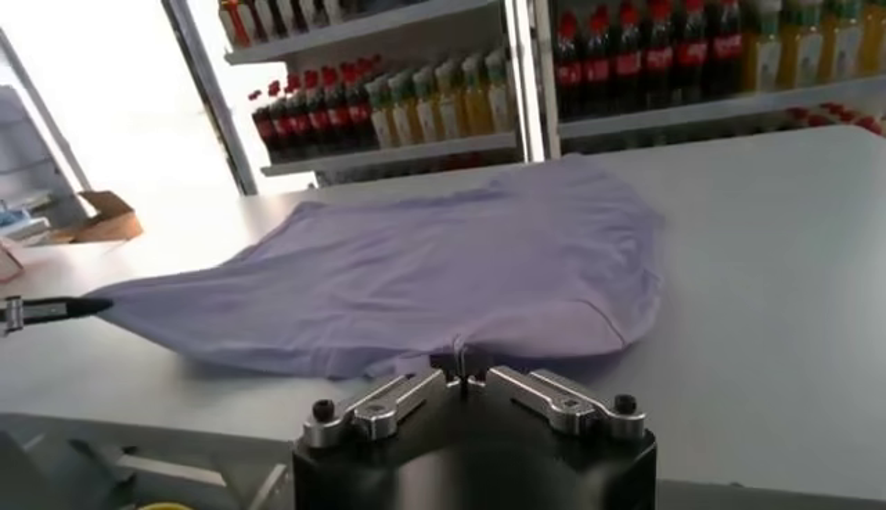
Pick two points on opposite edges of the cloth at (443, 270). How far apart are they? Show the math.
True span ≈ 54.2 cm
Edges: (112, 305), (659, 248)
Span in pixels = √((659 − 112)² + (305 − 248)²) = 550 px
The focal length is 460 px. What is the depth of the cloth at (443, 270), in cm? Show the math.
Distance from the camera = focal length × true span / span in pixels = 460 × 54.2 / 550 = 45.3 cm
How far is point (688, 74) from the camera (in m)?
1.080
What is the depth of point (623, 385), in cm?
31.9
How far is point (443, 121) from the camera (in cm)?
130.3
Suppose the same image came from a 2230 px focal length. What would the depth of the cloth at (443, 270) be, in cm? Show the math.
Distance from the camera = focal length × true span / span in pixels = 2230 × 54.2 / 550 = 219.8 cm
